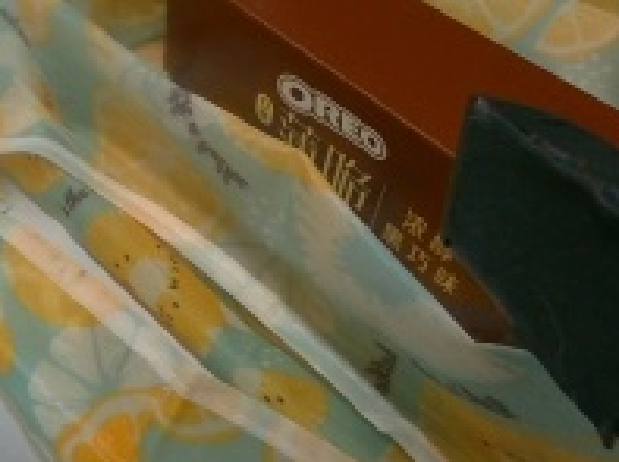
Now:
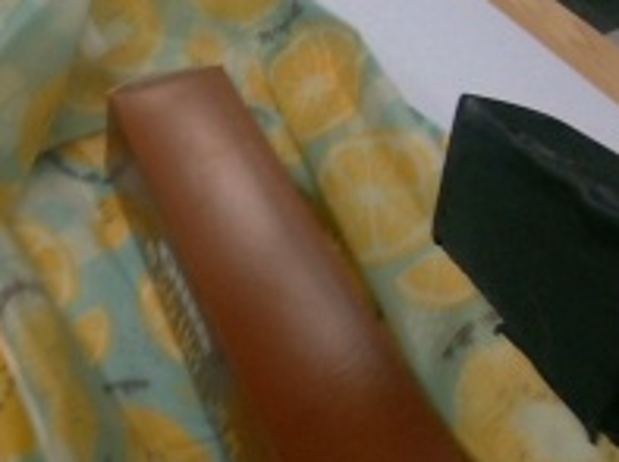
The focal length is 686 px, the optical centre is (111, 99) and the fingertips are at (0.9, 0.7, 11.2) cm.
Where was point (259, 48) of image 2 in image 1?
out of view
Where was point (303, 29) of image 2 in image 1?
out of view
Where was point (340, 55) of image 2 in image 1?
out of view
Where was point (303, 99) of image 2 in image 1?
out of view
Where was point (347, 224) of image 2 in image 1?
[458, 18]
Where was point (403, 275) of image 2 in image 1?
[541, 41]
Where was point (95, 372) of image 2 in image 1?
[253, 225]
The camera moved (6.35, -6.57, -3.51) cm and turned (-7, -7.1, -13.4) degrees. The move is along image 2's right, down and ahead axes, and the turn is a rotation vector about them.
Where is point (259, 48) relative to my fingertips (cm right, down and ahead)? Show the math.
Match in image 1: out of view, so can't triangulate
Depth by eye ≈ 31.2 cm
Right of the camera = (x − centre x) × depth ÷ focal length = (259 − 111) × 31.2 ÷ 686 = 6.7 cm
Down from the camera = (y − centre y) × depth ÷ focal length = (48 − 99) × 31.2 ÷ 686 = -2.3 cm
Offset = (right, down, depth) − fingertips = (6.7, -2.3, 31.2) − (0.9, 0.7, 11.2) = (5.8, -3.0, 20.0) cm
Would the fingertips close on that exact spot? no
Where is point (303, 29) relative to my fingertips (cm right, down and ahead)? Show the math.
Match in image 1: out of view, so can't triangulate
Depth by eye ≈ 29.0 cm
Right of the camera = (x − centre x) × depth ÷ focal length = (303 − 111) × 29.0 ÷ 686 = 8.1 cm
Down from the camera = (y − centre y) × depth ÷ focal length = (29 − 99) × 29.0 ÷ 686 = -3.0 cm
Offset = (right, down, depth) − fingertips = (8.1, -3.0, 29.0) − (0.9, 0.7, 11.2) = (7.2, -3.7, 17.8) cm
Would the fingertips close on that exact spot? no
